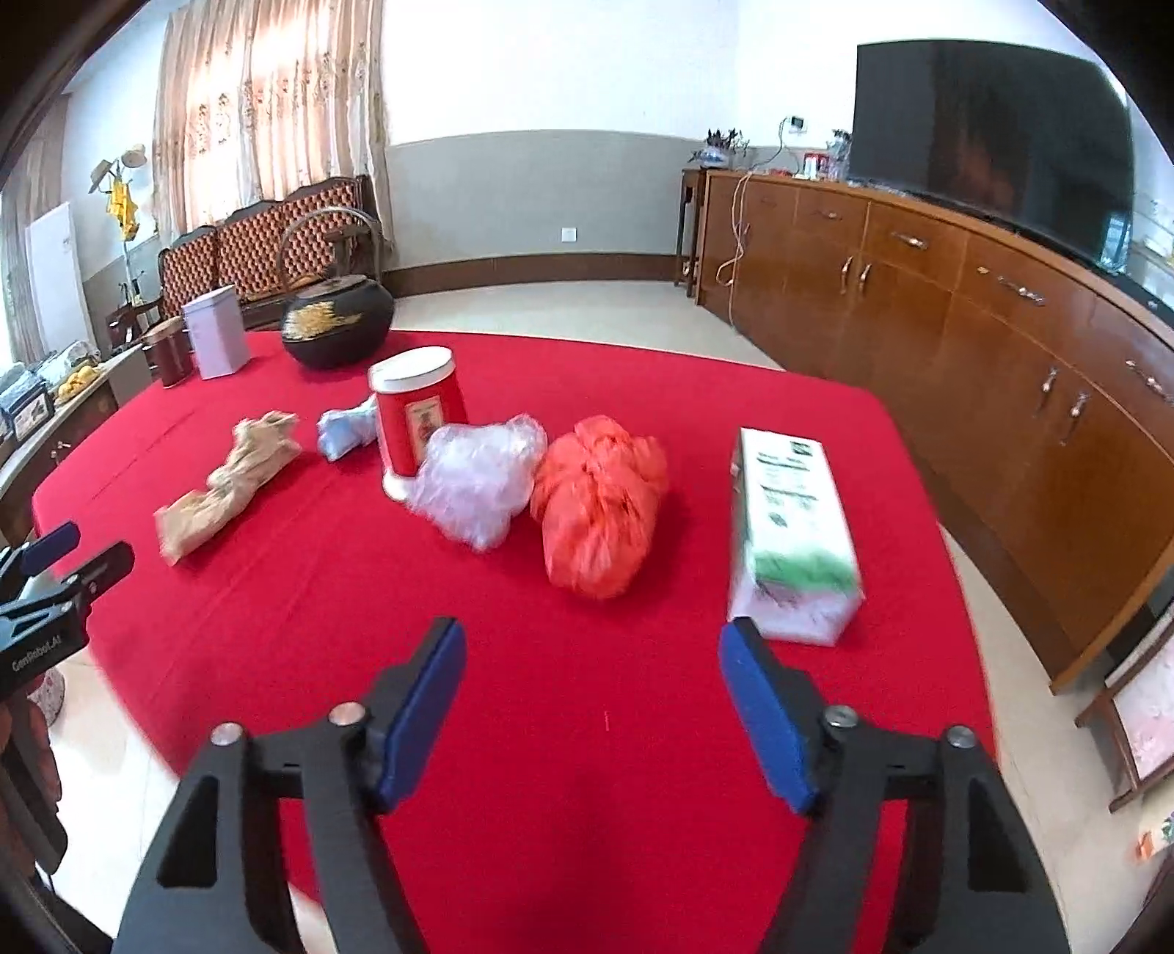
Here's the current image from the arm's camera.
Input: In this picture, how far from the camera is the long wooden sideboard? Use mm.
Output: 743 millimeters
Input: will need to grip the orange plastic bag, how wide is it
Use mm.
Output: 63 millimeters
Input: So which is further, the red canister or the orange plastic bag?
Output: The red canister
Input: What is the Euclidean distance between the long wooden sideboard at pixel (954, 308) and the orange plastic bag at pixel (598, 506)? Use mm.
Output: 1125 millimeters
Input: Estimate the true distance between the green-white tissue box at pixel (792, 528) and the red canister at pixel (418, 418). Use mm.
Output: 209 millimeters
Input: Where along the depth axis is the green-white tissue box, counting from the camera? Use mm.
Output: 197 millimeters
